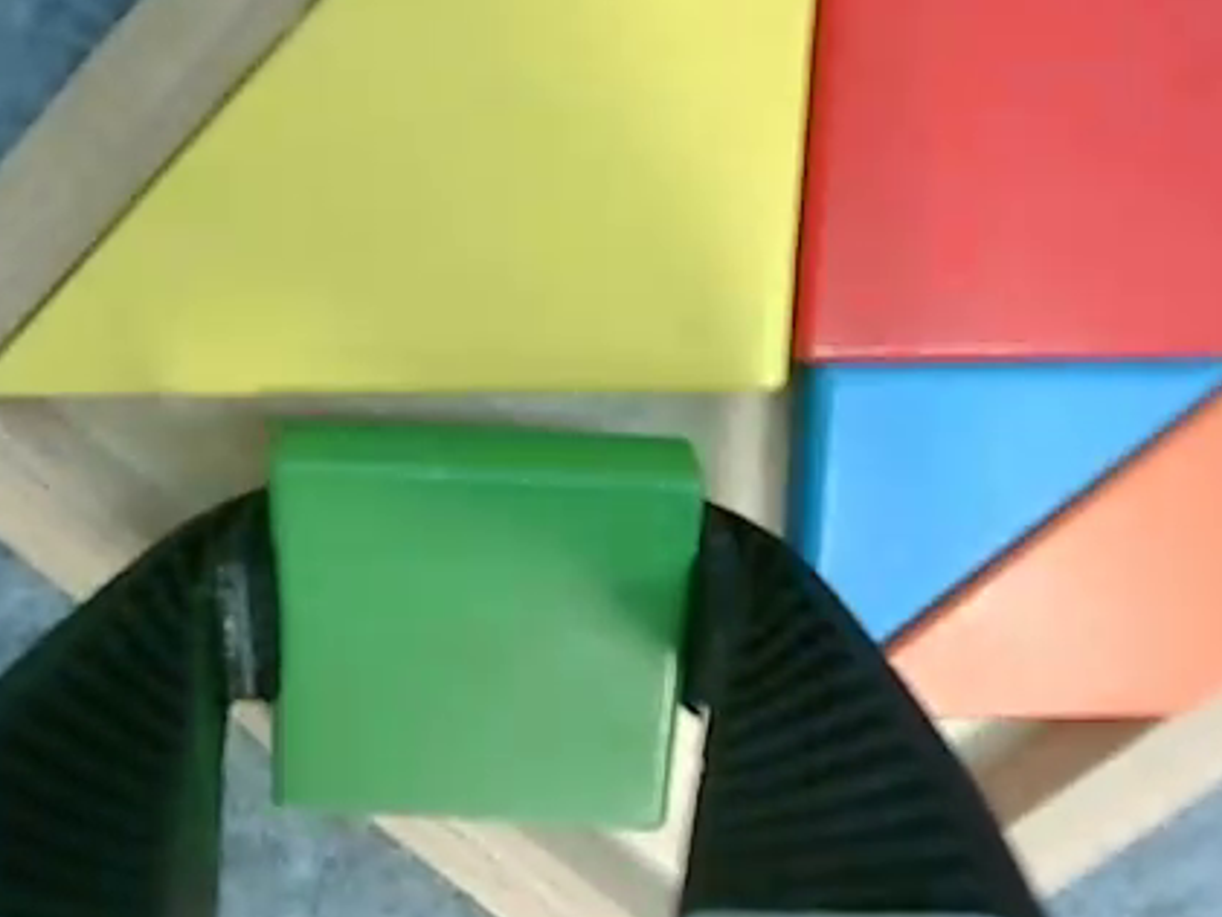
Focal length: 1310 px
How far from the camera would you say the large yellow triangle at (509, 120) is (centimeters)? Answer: approx. 10.3 centimeters
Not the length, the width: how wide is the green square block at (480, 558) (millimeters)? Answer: approx. 34 millimeters
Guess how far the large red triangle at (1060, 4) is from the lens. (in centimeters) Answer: approx. 9.8 centimeters
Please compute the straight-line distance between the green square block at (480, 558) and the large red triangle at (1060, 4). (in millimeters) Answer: approx. 63 millimeters
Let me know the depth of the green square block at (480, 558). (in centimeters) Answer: approx. 11.0 centimeters
